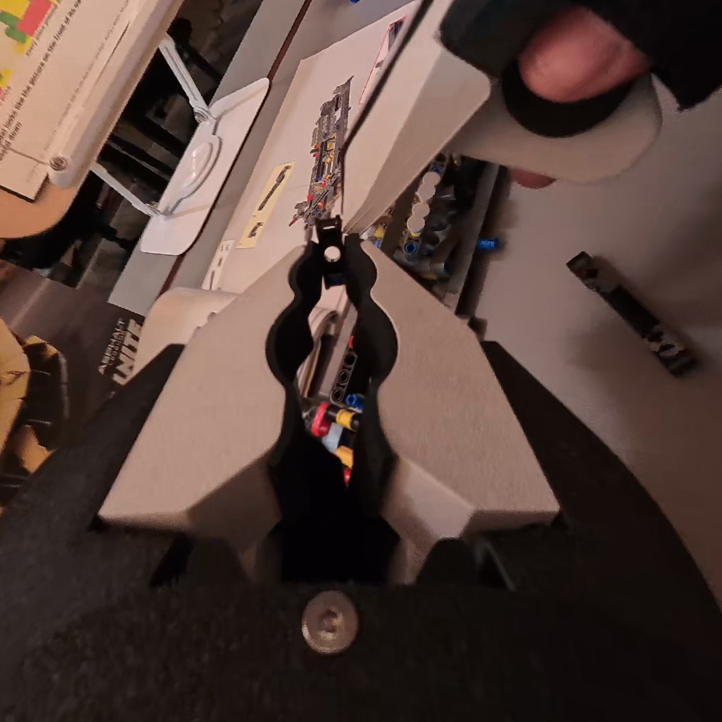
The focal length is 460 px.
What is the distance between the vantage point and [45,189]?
356 mm

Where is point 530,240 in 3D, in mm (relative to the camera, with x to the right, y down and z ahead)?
(74, -55, 200)

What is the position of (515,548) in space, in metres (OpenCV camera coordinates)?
(0.020, 0.024, 0.066)

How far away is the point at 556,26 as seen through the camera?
0.243 ft

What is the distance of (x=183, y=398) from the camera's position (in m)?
0.08

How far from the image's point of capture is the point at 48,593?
0.06 meters

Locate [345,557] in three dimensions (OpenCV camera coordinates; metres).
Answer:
(-0.007, 0.079, 0.204)

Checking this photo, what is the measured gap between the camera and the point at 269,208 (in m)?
0.36

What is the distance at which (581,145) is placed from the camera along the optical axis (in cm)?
10.1

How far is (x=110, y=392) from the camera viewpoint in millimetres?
388

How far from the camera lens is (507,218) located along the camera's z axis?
0.692 feet

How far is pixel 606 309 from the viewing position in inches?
6.74

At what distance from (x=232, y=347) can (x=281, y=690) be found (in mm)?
60
